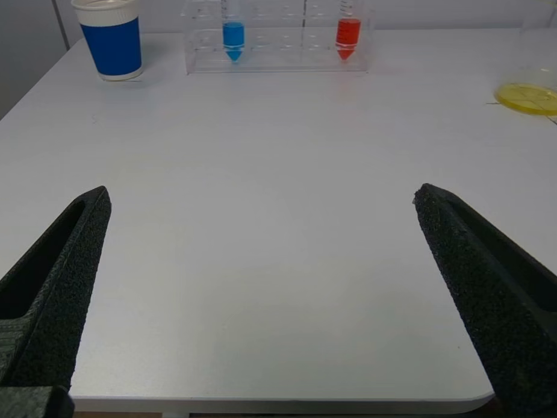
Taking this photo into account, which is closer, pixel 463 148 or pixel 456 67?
pixel 463 148

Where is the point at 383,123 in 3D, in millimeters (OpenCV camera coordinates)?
(109, -90, 422)

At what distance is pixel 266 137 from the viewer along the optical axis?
0.391m

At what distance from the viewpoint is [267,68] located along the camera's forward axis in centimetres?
51.5

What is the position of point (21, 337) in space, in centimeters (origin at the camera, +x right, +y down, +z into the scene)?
(-4.6, 2.3, 6.4)

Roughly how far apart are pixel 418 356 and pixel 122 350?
168 millimetres

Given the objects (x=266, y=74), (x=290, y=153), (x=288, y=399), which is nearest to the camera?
(x=288, y=399)

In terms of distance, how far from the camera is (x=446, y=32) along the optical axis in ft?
2.152

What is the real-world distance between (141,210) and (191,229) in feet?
0.159

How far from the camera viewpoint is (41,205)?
0.998 feet

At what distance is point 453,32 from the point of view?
25.65 inches

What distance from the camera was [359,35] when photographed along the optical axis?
514 millimetres

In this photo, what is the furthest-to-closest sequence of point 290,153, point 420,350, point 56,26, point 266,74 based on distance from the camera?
point 56,26 → point 266,74 → point 290,153 → point 420,350

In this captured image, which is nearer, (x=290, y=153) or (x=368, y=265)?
(x=368, y=265)

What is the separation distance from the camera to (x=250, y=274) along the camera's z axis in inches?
10.34

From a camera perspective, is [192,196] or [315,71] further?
[315,71]

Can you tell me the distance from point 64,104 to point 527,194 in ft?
1.570

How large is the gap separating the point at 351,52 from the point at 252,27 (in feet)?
0.591

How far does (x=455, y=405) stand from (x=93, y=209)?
8.14 inches

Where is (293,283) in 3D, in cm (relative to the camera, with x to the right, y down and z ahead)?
(0.9, 4.9, 25.9)

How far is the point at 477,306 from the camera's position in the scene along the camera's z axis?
94 millimetres

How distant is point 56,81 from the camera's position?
0.482 metres

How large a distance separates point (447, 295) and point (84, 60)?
0.553m
